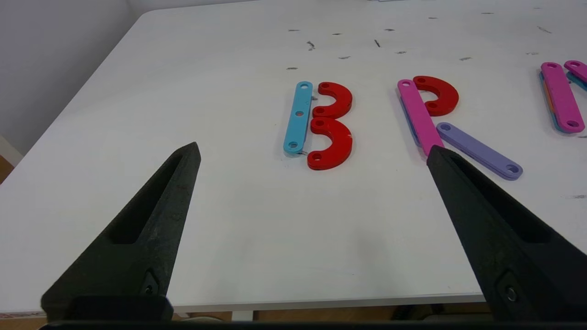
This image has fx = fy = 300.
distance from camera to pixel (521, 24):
454 millimeters
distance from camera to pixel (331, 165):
286 millimeters
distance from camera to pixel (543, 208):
242 millimeters
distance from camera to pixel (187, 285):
223 millimeters
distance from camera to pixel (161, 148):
329 millimeters
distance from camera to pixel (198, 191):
284 millimeters
